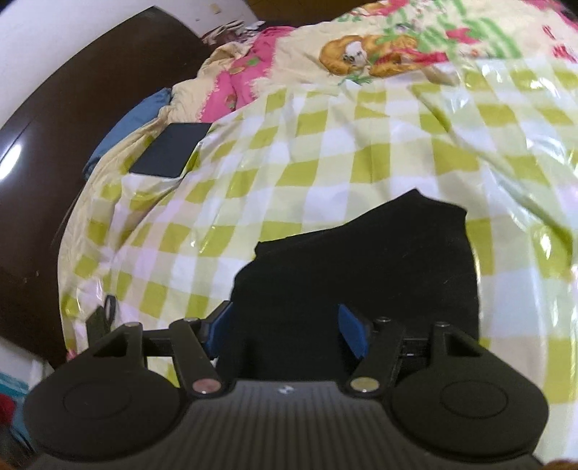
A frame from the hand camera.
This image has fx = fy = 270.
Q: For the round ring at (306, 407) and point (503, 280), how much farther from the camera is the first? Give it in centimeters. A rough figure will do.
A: no round ring visible
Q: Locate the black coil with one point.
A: no black coil in view
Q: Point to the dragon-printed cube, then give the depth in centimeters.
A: no dragon-printed cube visible
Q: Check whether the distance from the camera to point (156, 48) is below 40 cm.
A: no
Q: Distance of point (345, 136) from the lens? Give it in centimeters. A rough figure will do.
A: 36 cm
